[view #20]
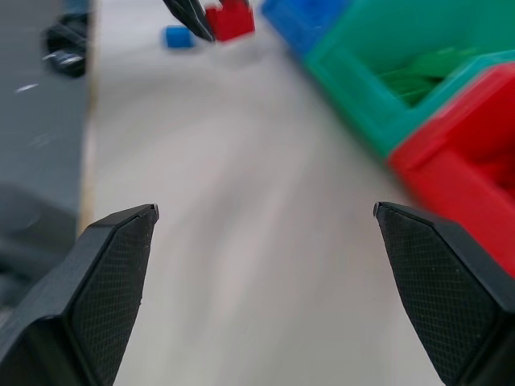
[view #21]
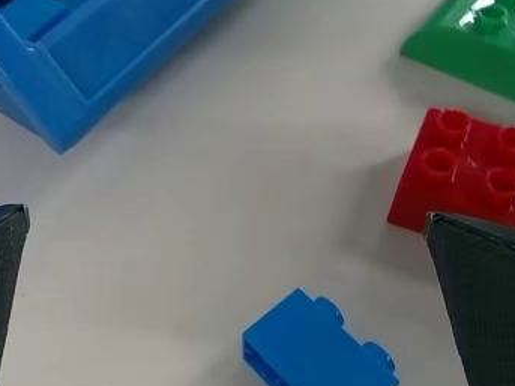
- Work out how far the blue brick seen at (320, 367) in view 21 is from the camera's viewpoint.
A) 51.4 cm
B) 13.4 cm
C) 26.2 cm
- B
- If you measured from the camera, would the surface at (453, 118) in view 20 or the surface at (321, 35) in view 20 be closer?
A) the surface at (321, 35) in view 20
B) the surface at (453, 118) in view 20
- B
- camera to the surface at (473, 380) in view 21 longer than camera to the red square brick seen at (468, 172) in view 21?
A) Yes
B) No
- B
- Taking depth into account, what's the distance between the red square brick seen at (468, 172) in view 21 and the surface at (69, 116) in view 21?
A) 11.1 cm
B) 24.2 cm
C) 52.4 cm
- A
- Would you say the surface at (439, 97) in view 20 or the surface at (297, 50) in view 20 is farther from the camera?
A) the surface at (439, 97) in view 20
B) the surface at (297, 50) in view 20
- B
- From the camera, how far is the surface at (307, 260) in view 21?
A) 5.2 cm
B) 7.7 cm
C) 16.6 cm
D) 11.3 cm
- C
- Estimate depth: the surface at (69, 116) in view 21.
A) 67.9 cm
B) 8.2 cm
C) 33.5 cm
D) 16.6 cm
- D
